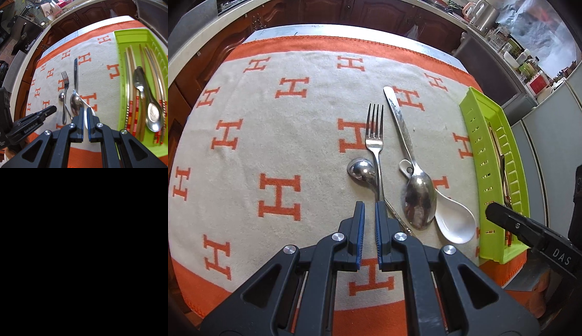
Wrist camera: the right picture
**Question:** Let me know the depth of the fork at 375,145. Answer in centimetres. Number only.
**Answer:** 18

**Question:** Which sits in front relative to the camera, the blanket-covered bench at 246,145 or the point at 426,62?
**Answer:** blanket-covered bench at 246,145

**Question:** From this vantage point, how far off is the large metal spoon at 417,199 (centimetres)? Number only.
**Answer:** 16

